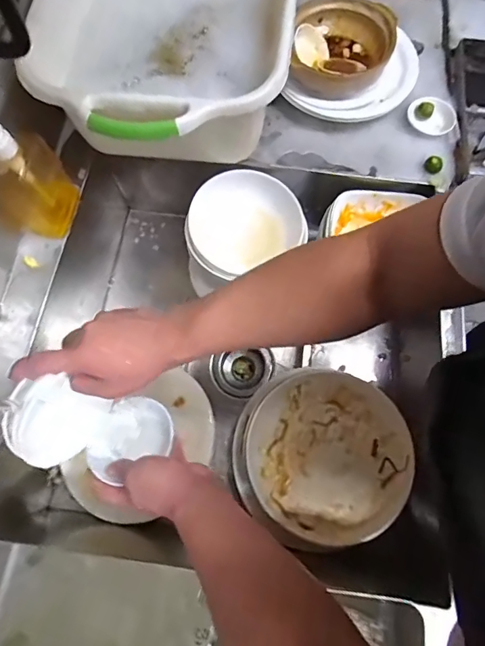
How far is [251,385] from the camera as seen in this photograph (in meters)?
0.88

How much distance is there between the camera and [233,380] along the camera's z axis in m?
0.87

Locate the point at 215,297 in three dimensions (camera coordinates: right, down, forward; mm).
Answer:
(-27, -28, 452)

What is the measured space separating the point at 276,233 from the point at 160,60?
0.33 meters

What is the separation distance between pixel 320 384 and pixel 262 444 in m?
0.13

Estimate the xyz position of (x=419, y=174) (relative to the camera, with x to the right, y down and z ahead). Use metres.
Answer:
(0.273, -0.229, 0.647)

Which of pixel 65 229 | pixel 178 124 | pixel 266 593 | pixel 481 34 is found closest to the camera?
pixel 266 593

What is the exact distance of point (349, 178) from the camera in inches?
26.24

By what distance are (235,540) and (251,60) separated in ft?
2.16

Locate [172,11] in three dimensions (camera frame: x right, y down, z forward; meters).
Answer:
(-0.117, -0.514, 0.665)

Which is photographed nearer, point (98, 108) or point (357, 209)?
point (98, 108)

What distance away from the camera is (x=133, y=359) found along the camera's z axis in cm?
45.5

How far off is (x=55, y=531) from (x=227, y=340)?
0.46 metres

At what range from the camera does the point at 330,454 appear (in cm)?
68.2

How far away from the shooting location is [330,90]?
0.61 meters

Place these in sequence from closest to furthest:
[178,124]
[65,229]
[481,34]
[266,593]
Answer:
[266,593] < [178,124] < [65,229] < [481,34]

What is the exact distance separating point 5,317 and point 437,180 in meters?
0.66

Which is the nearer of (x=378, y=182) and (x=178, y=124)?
(x=178, y=124)

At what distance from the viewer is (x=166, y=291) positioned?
84.9 centimetres

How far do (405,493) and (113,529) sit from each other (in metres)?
0.41

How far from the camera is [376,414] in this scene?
671mm

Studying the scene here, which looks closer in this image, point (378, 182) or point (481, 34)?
point (378, 182)

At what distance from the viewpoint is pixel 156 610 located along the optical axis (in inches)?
25.27
